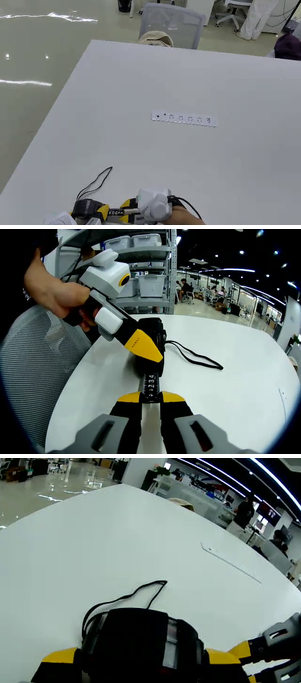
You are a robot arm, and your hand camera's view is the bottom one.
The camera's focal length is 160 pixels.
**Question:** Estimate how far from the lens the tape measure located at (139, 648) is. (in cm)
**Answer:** Roughly 7.9 cm.

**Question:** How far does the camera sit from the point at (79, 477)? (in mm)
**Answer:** About 3785 mm.

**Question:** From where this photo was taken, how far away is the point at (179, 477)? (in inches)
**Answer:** Close to 202.3 in.

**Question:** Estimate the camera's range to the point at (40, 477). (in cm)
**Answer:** About 319.1 cm.

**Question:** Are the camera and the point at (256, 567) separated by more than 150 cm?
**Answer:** No.

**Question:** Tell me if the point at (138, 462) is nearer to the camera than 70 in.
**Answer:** No.

